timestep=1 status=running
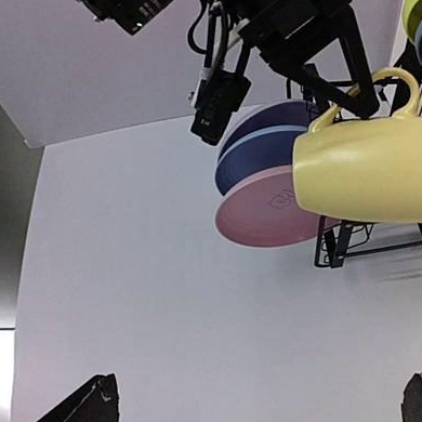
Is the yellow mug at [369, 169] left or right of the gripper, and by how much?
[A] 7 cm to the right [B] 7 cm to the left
A
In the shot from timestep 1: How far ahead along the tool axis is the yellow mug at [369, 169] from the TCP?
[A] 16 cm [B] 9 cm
A
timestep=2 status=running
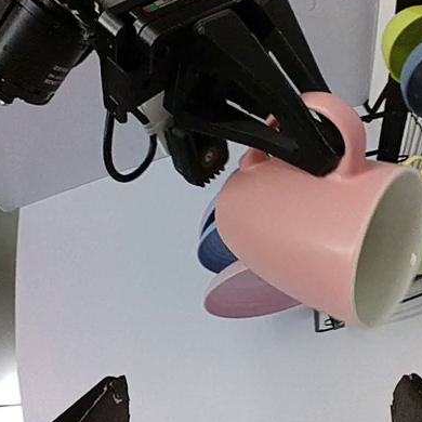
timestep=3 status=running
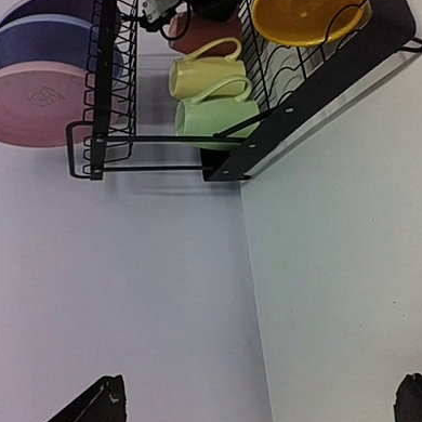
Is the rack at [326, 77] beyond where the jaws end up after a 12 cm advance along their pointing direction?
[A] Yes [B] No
A
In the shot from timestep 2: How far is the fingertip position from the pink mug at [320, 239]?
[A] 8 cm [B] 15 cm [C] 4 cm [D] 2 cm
A
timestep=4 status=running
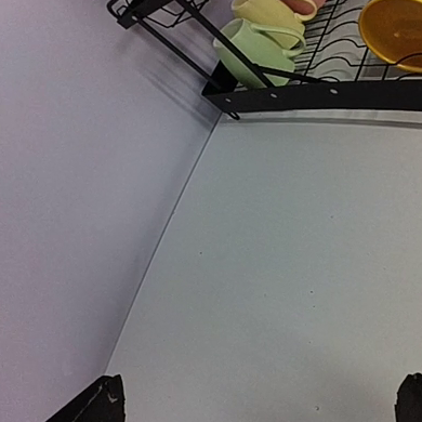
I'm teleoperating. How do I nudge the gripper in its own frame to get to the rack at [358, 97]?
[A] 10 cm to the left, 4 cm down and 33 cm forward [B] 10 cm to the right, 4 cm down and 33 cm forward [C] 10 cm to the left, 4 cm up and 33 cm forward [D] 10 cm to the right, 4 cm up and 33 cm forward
D
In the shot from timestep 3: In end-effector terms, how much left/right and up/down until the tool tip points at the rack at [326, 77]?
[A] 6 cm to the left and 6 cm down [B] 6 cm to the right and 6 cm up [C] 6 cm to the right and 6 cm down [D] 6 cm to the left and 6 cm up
B
